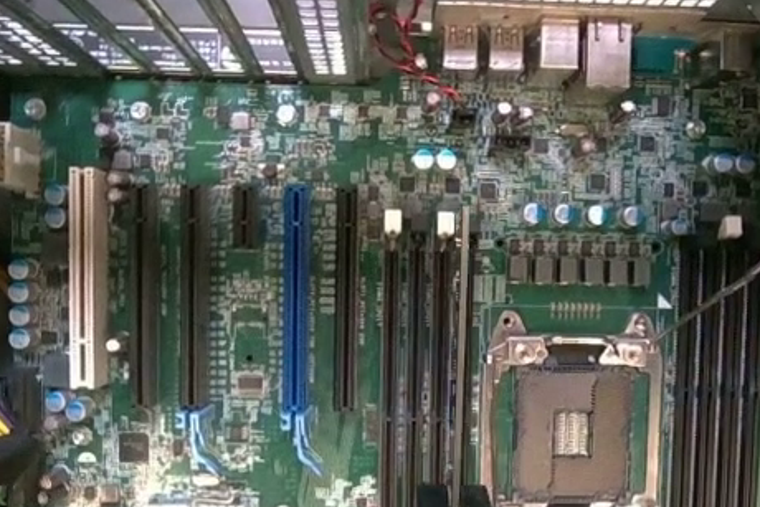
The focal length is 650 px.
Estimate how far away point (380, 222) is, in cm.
26.7
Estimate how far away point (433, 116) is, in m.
0.267
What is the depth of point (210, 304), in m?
0.266
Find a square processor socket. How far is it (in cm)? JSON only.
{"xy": [574, 412], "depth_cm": 27.4}
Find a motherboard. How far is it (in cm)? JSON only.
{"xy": [301, 301], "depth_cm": 26.1}
